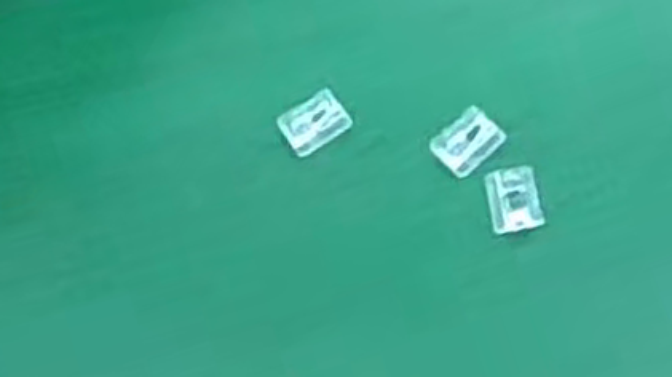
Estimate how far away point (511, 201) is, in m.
0.370
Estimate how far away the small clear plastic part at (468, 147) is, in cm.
38.1
